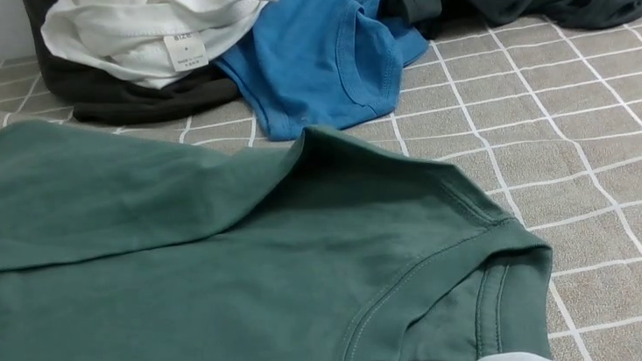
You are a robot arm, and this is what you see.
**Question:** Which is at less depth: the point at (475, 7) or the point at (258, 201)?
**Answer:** point at (258, 201)

